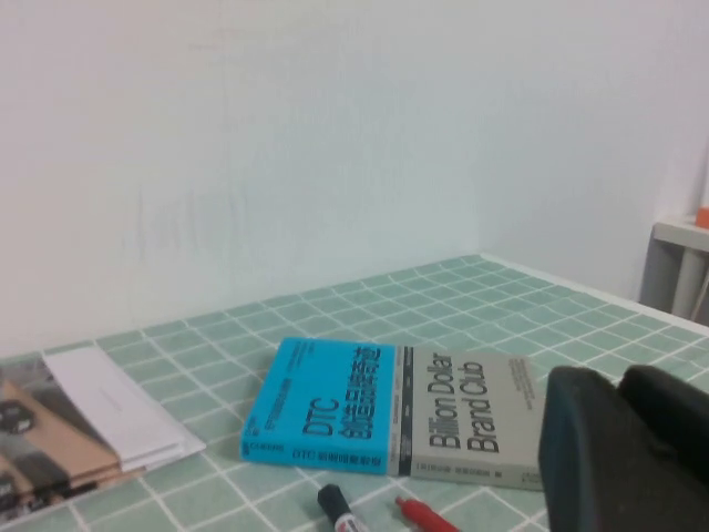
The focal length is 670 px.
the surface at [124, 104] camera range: 0.62 m
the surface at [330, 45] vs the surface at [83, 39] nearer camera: the surface at [83, 39]
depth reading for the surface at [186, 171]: 0.67 m
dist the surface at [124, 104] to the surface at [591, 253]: 0.78 m
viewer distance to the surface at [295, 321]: 0.72 m
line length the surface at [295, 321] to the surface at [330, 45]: 0.30 m
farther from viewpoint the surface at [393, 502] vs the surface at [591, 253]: the surface at [591, 253]
